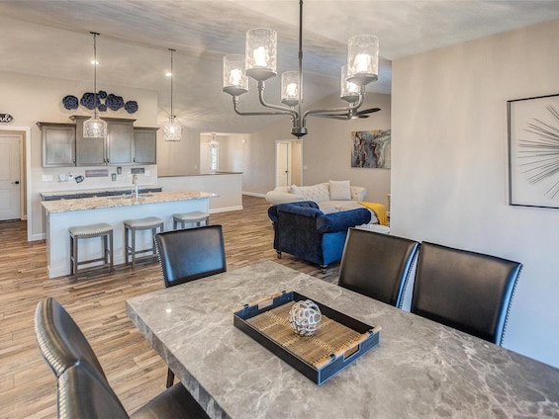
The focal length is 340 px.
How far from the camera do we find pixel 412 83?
2.81 meters

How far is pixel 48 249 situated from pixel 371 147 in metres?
7.33

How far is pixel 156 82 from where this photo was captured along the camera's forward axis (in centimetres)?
663

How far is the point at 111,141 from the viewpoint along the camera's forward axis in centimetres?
617

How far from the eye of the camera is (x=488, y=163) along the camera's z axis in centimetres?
244

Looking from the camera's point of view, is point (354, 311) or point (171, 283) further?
point (171, 283)

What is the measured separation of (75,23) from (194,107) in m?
4.62

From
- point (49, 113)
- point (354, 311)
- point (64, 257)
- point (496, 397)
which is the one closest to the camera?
point (496, 397)

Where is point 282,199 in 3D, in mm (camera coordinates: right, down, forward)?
(55, -214, 7023)

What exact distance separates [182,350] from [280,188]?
644 cm

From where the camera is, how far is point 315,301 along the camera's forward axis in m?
1.67

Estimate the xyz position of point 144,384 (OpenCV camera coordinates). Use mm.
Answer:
(-872, 1136, 2178)

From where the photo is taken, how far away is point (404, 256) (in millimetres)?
1938

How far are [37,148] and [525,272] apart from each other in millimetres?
6890

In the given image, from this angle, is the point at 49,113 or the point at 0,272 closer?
the point at 0,272

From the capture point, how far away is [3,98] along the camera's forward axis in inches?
212

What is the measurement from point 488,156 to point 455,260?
110 centimetres

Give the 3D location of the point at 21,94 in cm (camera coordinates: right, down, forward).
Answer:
(-432, -193, 554)

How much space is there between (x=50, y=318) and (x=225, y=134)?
12.2 m

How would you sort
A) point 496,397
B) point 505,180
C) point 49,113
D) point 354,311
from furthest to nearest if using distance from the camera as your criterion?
point 49,113 > point 505,180 > point 354,311 > point 496,397

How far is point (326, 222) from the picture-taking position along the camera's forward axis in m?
4.33

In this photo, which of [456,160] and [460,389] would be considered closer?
[460,389]

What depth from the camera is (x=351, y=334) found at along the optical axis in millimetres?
1358
